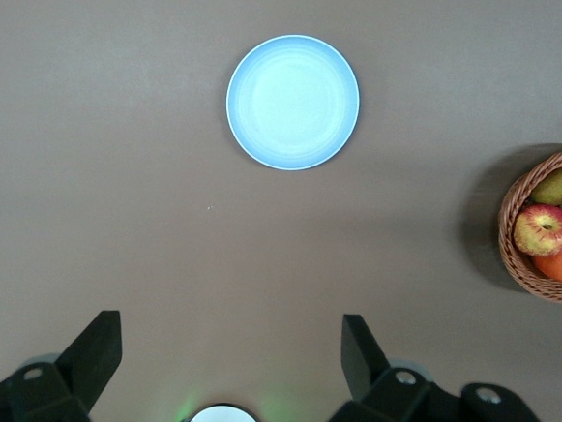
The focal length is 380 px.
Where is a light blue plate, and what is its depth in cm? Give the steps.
Position in the image: (292, 103)
Edges: (225, 103), (360, 103)
Apparent size = 360 - 225 = 135 px
Physical size ~ 20.3 cm
Distance = focal length * physical size / apparent size = 380 * 20.3 / 135 = 57.1 cm
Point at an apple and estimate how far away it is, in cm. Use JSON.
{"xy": [538, 228], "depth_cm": 52.1}
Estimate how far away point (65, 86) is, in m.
0.604
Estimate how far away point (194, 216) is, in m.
0.638
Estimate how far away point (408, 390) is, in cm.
9.9
